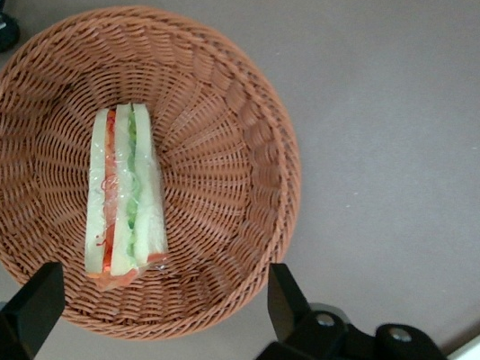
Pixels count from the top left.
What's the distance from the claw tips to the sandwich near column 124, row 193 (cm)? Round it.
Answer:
About 11 cm from the sandwich near column 124, row 193.
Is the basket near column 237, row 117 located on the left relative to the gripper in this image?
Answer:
no
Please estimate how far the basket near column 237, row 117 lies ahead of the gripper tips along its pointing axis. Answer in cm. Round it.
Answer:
Approx. 17 cm.
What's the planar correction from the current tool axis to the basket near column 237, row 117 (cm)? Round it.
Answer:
Shift 5 cm right and 6 cm up.
